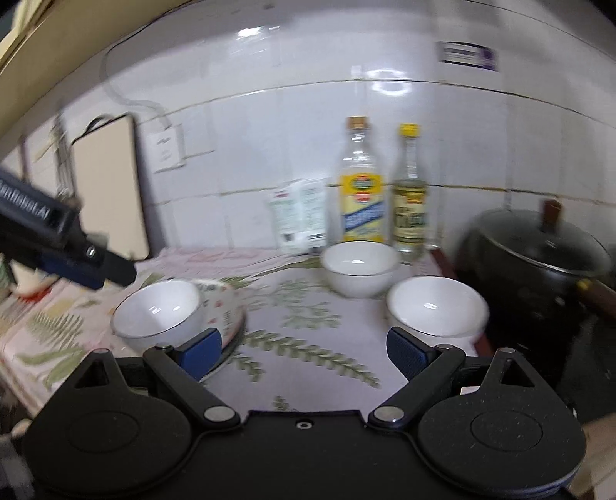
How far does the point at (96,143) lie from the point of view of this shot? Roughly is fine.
Roughly 0.55 m.
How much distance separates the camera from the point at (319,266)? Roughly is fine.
It's 0.53 m away.
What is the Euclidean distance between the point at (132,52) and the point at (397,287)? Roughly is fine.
Around 0.76 m.
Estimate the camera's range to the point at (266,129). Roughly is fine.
0.51 m.
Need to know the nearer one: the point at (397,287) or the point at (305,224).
The point at (397,287), it seems.
